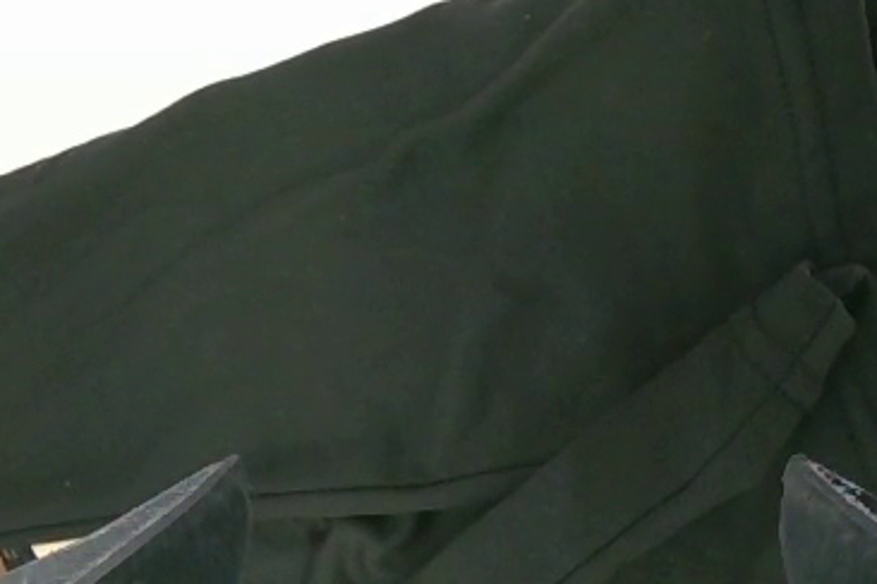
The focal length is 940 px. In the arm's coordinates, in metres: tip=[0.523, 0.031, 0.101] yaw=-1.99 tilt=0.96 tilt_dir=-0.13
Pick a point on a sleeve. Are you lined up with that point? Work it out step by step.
Sleeve: at (722, 405)
Spot straight below the gripper: (617, 463)
Gap right in the picture ≈ 0.023 m
Gap up in the picture ≈ 0.012 m
Picture right, in the arm's axes = (cos(yaw), sin(yaw)) = (cos(-1.99), sin(-1.99)) = (-0.407, -0.913)
Picture up, in the arm's axes = (-sin(yaw), cos(yaw)) = (0.913, -0.407)
Move = gap right × picture right + gap up × picture up = 0.023 × (-0.407, -0.913) + 0.012 × (0.913, -0.407) = (0.002, -0.026) m
New position = tip + move = (0.523, 0.031) + (0.002, -0.026) = (0.525, 0.005) m
Distance to move = √(0.002² + (-0.026)²) = 0.026 m
Lined up (within 0.02 m)? 0.026 ≥ 0.02, so no
